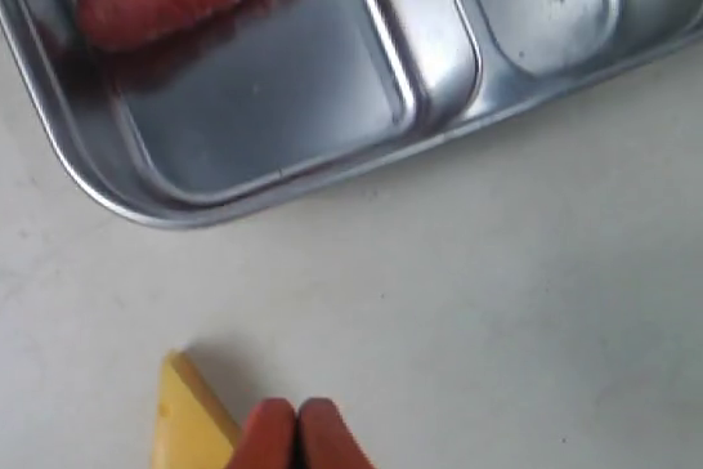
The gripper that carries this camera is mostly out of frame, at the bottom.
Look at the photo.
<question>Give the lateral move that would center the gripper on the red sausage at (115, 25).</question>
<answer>left by 6.1 centimeters</answer>
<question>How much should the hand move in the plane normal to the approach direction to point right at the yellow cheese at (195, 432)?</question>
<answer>left by 3.4 centimeters, then down by 5.2 centimeters</answer>
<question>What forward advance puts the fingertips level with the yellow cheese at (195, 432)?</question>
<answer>8.3 centimeters</answer>
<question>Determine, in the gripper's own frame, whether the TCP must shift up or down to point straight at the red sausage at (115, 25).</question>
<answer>up</answer>
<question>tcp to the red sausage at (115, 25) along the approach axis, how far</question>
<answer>13.3 centimeters</answer>
